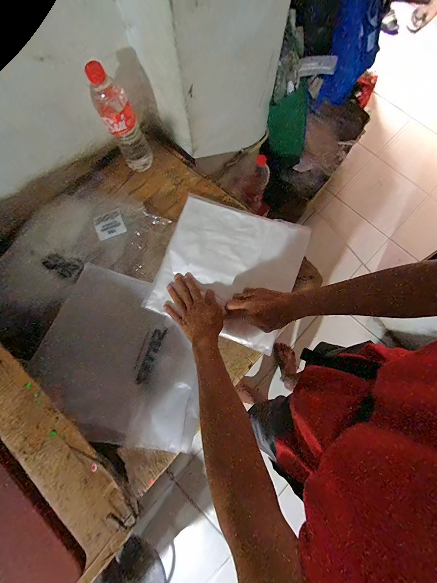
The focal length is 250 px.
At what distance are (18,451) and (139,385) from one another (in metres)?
0.197

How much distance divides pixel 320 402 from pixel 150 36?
0.700 m

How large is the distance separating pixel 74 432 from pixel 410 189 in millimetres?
2048

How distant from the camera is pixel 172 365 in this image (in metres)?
0.525

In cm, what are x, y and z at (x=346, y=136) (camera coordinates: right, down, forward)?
(55.8, -67.5, 109.4)

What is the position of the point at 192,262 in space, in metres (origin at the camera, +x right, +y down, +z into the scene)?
(-0.059, -0.064, 0.559)

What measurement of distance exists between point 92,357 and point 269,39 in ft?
2.738

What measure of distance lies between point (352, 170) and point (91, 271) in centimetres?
176.4

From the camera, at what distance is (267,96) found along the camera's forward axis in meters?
0.736

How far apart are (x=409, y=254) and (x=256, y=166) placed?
1.181 m

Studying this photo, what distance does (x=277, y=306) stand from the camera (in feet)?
1.523

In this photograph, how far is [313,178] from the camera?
124.9 centimetres

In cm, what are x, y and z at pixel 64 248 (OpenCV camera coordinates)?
(-35.8, -10.0, 58.2)

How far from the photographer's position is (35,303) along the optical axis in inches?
20.38

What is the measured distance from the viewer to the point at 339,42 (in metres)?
0.801

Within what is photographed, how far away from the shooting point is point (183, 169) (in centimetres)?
62.7

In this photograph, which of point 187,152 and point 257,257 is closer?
point 257,257

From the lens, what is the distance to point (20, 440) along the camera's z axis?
361mm

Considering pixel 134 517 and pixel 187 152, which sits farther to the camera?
pixel 187 152

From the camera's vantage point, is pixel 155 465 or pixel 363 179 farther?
pixel 363 179

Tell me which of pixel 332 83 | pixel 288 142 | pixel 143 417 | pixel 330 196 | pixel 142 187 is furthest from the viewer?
pixel 330 196

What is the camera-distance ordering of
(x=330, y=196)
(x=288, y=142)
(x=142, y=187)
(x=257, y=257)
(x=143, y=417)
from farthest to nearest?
(x=330, y=196) > (x=288, y=142) > (x=142, y=187) > (x=257, y=257) > (x=143, y=417)

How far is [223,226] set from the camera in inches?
22.48
